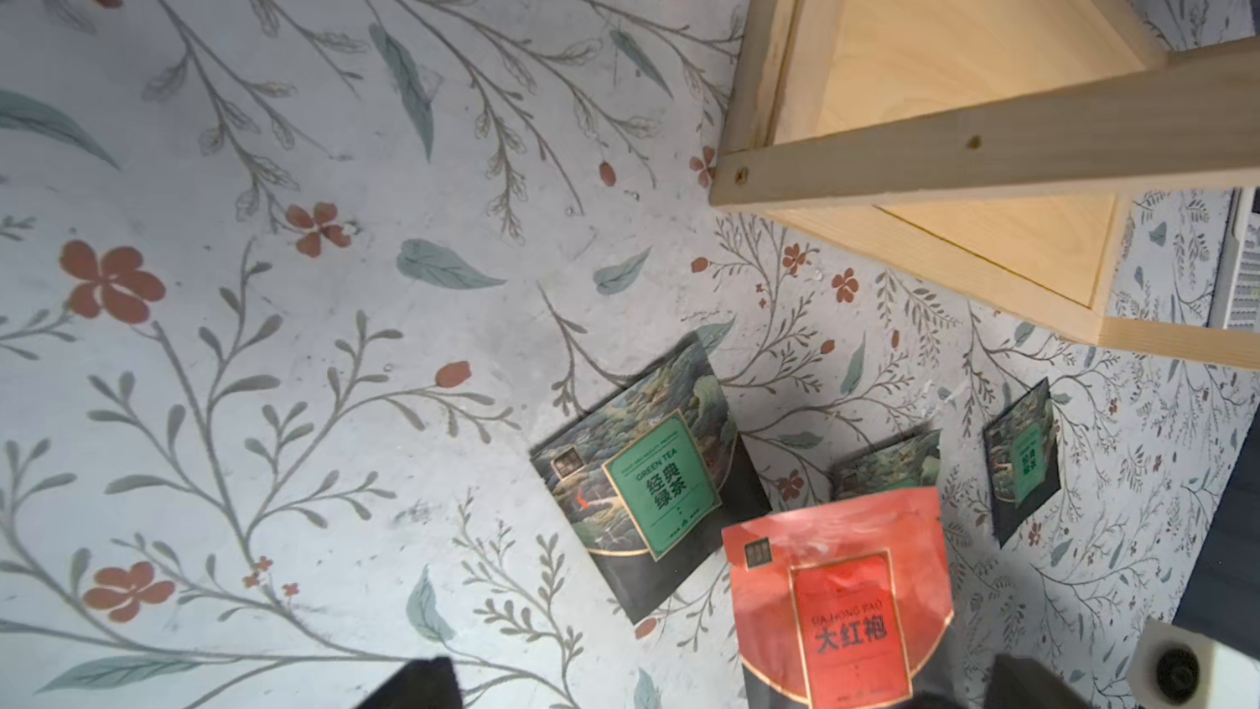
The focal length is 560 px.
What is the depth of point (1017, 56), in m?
0.28
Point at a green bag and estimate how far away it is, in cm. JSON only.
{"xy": [651, 487], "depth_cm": 22.9}
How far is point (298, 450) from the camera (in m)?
0.17
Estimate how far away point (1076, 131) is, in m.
0.11
